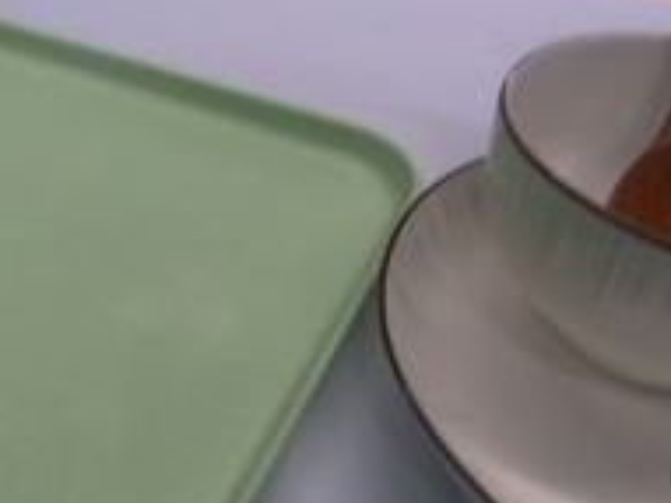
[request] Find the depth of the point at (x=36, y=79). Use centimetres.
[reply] The camera is 32.1 cm from the point at (x=36, y=79).
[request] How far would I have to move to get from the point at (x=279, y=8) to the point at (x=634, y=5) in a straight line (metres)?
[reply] I get 0.194 m.
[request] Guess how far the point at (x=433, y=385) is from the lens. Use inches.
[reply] Close to 8.1 in.
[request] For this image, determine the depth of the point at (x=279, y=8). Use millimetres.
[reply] Estimated at 402 mm.
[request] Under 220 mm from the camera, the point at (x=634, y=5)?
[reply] no
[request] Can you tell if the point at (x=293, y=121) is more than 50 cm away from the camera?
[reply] no
